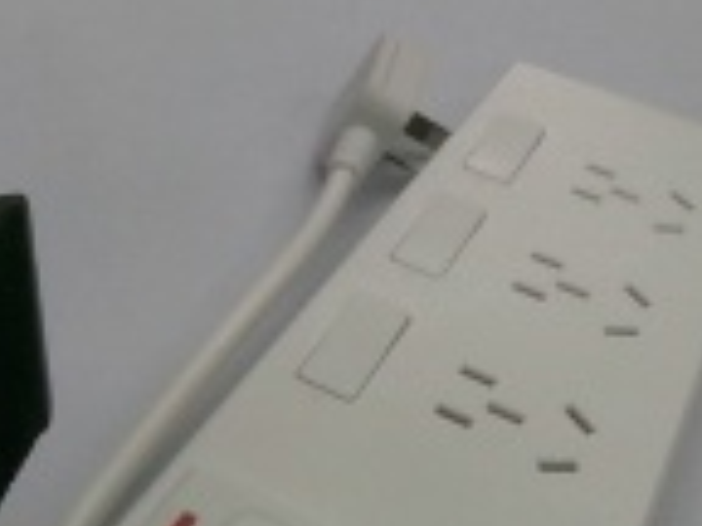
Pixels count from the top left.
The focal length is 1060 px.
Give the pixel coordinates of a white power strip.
(455, 396)
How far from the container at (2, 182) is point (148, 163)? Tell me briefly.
I can't see the container here.
